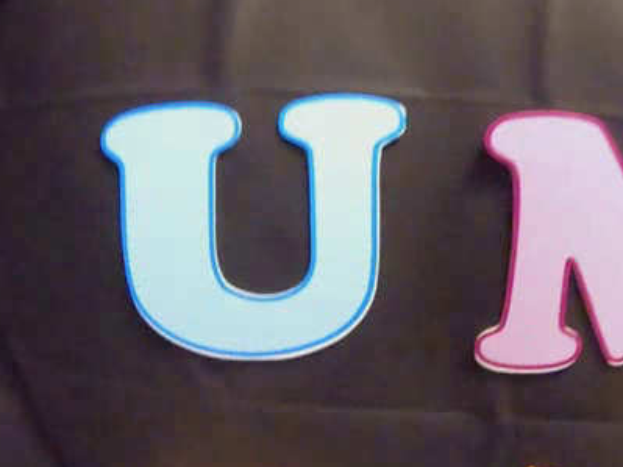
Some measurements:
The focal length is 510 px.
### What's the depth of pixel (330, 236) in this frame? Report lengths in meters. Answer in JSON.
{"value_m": 0.563}

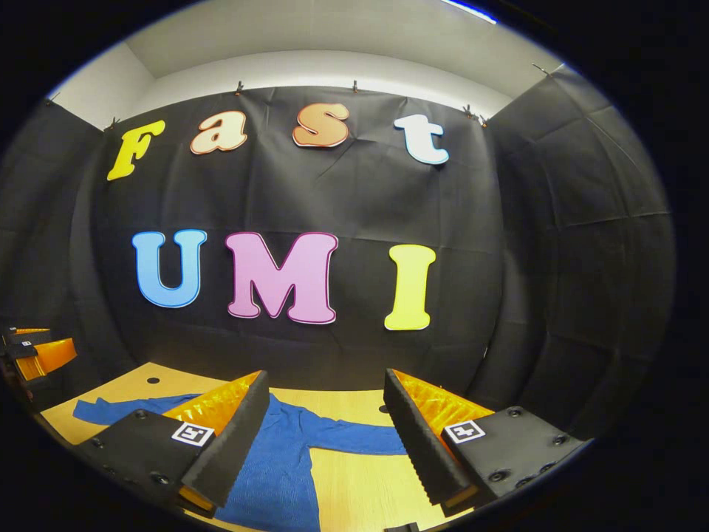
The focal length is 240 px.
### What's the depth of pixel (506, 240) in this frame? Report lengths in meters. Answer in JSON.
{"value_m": 0.870}

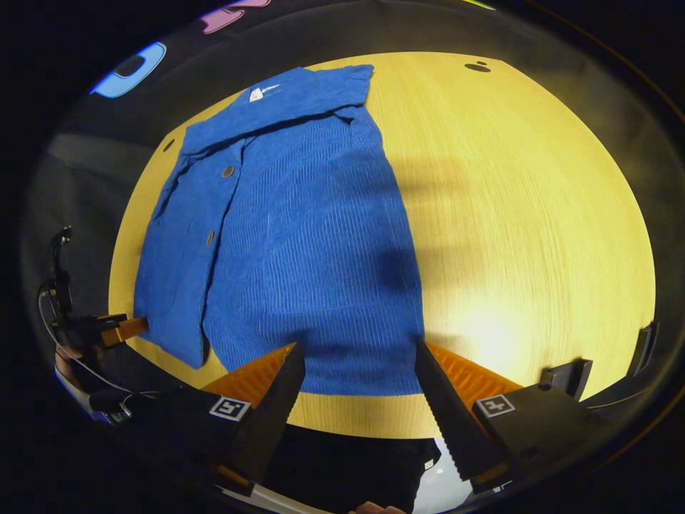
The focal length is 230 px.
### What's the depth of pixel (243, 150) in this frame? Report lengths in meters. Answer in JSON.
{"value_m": 0.273}

